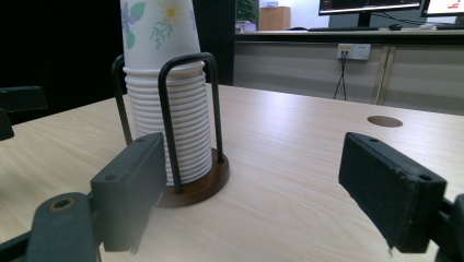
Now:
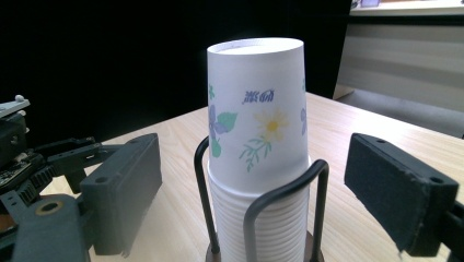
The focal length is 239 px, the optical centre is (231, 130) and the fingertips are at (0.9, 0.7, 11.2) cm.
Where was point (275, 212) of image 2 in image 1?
[180, 86]
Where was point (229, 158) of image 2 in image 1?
[141, 41]
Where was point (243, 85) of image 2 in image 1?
out of view
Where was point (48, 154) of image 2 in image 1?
out of view
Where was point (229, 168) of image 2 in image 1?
[142, 51]
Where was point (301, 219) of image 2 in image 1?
[202, 104]
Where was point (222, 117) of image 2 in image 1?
[134, 8]
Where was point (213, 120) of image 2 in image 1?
[127, 15]
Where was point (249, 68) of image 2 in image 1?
out of view
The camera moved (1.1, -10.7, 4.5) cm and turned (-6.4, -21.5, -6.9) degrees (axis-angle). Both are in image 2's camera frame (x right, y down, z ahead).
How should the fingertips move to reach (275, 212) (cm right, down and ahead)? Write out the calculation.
Match in image 1: (180, 86)
Lens distortion: small
Without the rotation = (180, 86) rotated by (6.4, 21.5, 6.9) degrees = (278, 57)
Disparity in y = 57 − 212 = -155 px
Pixels from centre = 57 − 130 = -73 px
Depth = (focal length × move down − pixels from centre × move ahead) ÷ disparity = (239 × (-10.7) − (-73) × 4.5) ÷ (-155) = (-2557.3 − (-328.5)) ÷ (-155) = -2228.8 ÷ (-155) = 14.4 cm
Right of the camera = (x − centre x) × depth ÷ focal length = (275 − 231) × 14.4 ÷ 239 = 2.7 cm
Down from the camera = (y − centre y) × depth ÷ focal length = (212 − 130) × 14.4 ÷ 239 = 4.9 cm
From the fingertips = (right, down, depth) − fingertips = (2.7, 4.9, 14.4) − (0.9, 0.7, 11.2) = (1.8, 4.2, 3.2) cm
Between the fingers? no
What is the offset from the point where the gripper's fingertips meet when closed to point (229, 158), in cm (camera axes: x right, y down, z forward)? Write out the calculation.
Match in image 1: (141, 41)
Lens distortion: small
Without the rotation = (141, 41) rotated by (6.4, 21.5, 6.9) degrees = (245, 10)
Disparity in y = 10 − 158 = -148 px
Pixels from centre = 10 − 130 = -120 px
Depth = (focal length × move down − pixels from centre × move ahead) ÷ disparity = (239 × (-10.7) − (-120) × 4.5) ÷ (-148) = (-2557.3 − (-540)) ÷ (-148) = -2017.3 ÷ (-148) = 13.6 cm
Right of the camera = (x − centre x) × depth ÷ focal length = (229 − 231) × 13.6 ÷ 239 = -0.1 cm
Down from the camera = (y − centre y) × depth ÷ focal length = (158 − 130) × 13.6 ÷ 239 = 1.6 cm
From the fingertips = (right, down, depth) − fingertips = (-0.1, 1.6, 13.6) − (0.9, 0.7, 11.2) = (-1.0, 0.9, 2.4) cm
Between the fingers? no
